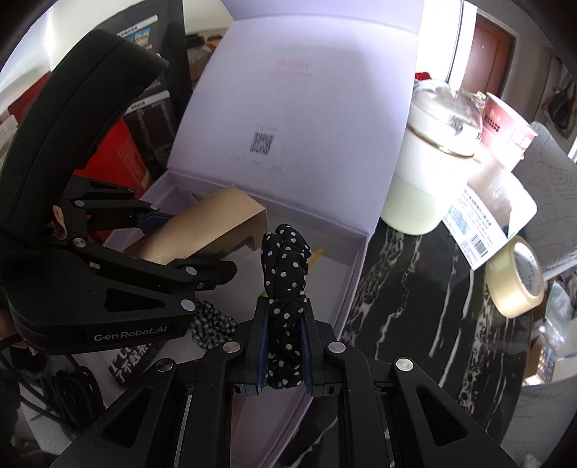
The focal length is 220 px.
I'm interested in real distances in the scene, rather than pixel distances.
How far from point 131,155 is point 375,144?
224 mm

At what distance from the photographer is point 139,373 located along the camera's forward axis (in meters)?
0.14

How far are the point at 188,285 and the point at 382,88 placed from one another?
0.669 feet

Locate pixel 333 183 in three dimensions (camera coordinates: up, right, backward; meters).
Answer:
(0.049, 0.038, -0.165)

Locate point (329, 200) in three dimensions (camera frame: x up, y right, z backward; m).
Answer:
(0.035, 0.035, -0.168)

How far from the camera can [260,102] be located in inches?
6.75

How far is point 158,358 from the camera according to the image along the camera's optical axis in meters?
0.16

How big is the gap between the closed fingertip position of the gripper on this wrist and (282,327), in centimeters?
2.7

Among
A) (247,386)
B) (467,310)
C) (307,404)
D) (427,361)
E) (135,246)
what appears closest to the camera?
(247,386)

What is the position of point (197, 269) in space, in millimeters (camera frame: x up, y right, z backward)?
(-14, -51, -123)

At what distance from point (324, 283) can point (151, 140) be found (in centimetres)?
25.7

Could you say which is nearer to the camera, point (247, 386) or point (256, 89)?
point (247, 386)

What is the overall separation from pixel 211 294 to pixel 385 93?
23.8 centimetres

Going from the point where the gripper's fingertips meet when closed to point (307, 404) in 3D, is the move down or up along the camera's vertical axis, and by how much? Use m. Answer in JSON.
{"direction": "down", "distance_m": 0.056}

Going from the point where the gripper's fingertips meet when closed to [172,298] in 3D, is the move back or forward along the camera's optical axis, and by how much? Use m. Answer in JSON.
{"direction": "back", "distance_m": 0.043}

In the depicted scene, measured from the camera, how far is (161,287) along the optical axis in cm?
9.5

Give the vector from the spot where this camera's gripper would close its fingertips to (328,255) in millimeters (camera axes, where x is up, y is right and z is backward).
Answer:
(27, 42, -82)

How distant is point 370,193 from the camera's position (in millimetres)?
157

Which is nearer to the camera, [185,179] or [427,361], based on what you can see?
[427,361]

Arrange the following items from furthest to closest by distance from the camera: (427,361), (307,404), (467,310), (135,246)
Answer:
(467,310), (427,361), (135,246), (307,404)

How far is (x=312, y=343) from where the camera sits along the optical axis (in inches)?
3.21

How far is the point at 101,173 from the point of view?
142 millimetres

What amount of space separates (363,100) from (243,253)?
0.594 ft

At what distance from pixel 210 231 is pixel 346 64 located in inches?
7.23

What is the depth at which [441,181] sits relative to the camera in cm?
15.4

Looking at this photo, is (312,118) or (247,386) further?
(312,118)

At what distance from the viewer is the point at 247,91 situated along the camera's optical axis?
6.84 inches
